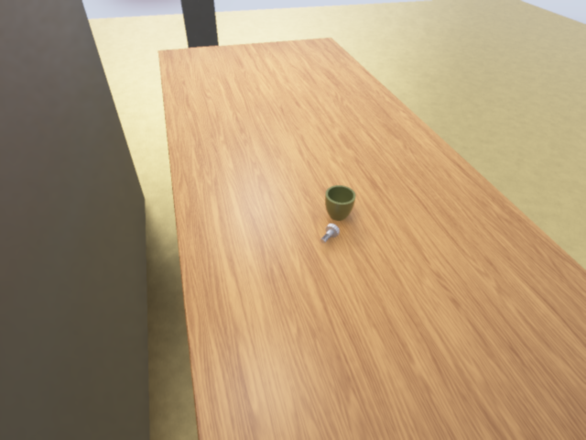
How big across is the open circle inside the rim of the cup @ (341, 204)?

approximately 5.4 centimeters

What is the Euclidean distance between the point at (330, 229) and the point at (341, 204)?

approximately 5.4 centimeters

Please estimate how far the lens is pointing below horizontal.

approximately 43°

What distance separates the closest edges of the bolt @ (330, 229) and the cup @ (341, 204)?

approximately 2.9 centimeters

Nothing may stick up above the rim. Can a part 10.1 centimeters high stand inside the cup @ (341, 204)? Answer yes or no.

no

